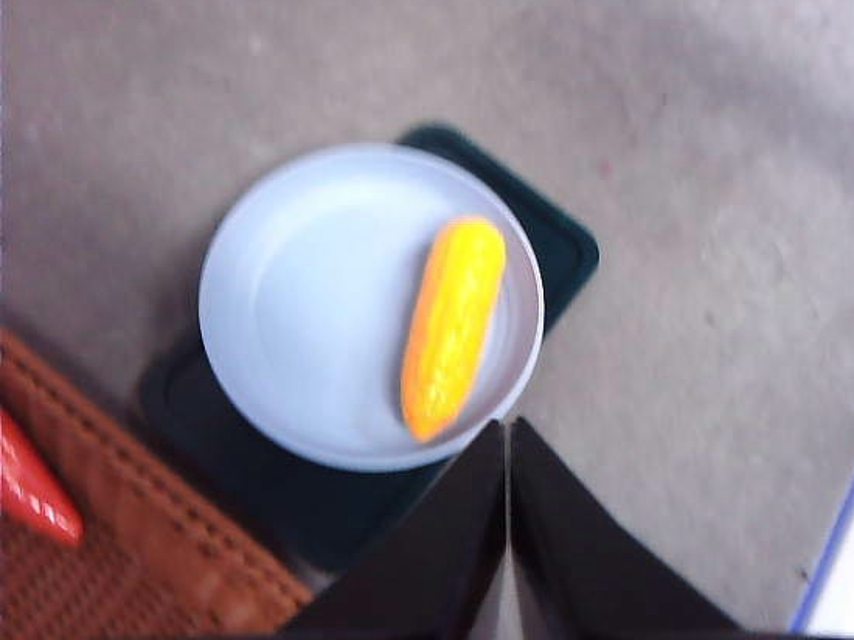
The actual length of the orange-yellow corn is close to 14.5 centimeters.
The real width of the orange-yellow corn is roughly 4.9 centimeters.
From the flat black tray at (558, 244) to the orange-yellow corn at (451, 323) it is 11.6 centimeters.
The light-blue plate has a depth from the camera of 44.2 centimeters.
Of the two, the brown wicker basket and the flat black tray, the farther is the flat black tray.
